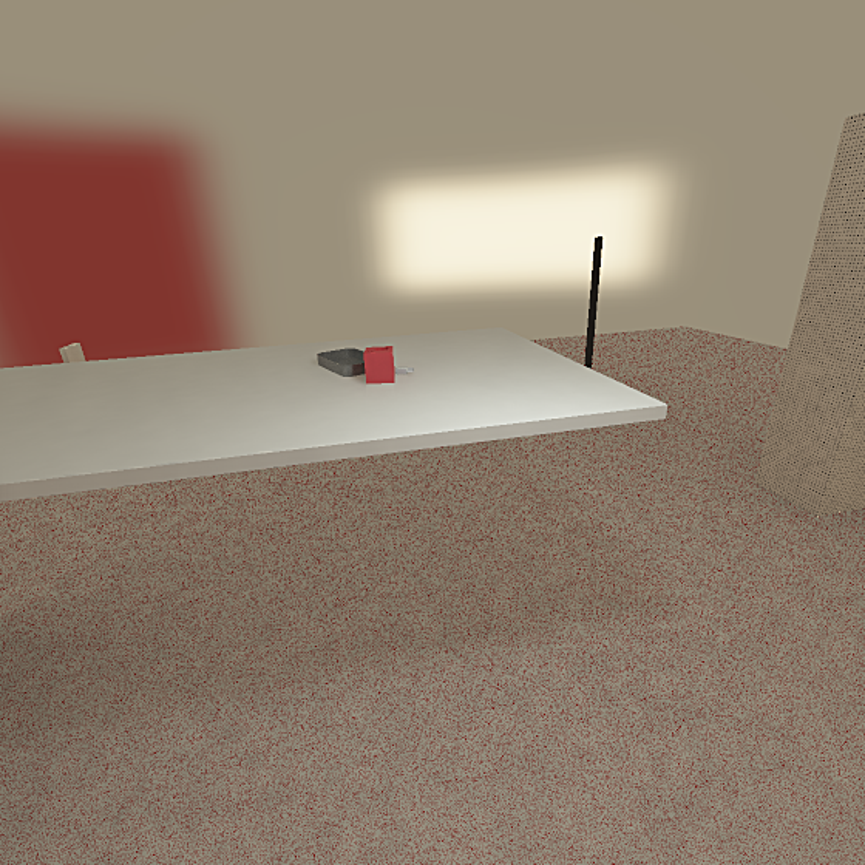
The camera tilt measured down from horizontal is 22°.
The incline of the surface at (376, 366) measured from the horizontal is 90°.
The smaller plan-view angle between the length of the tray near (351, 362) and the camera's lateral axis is 56°.
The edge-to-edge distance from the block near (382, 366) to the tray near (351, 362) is 0.025 m.
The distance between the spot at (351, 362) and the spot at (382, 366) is 0.239 m.
